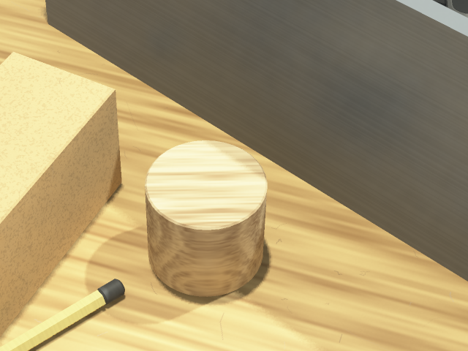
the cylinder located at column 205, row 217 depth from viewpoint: 45.2 centimeters
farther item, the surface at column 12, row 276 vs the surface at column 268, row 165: the surface at column 268, row 165
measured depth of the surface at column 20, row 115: 46.8 centimeters
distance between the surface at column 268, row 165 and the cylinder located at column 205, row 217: 8.8 centimeters
